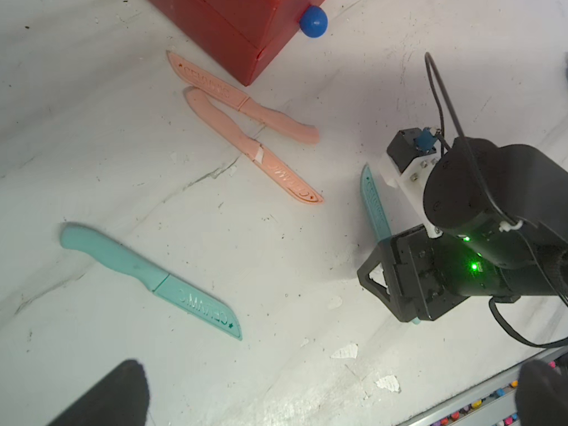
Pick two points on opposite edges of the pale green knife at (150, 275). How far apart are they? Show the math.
Physical size: about 16.4 cm
Edges: (62, 229), (238, 322)
Apparent size = sqrt((238 - 62)^2 + (322 - 229)^2) = 199 px
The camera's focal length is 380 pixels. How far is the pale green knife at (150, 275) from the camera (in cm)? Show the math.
Depth = focal length * physical size / apparent size = 380 * 16.4 / 199 = 31.3 cm
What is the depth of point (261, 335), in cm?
35.2
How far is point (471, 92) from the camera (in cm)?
52.6
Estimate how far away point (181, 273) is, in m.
0.34
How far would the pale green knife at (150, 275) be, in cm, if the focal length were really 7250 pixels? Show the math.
Depth = focal length * physical size / apparent size = 7250 * 16.4 / 199 = 597.5 cm
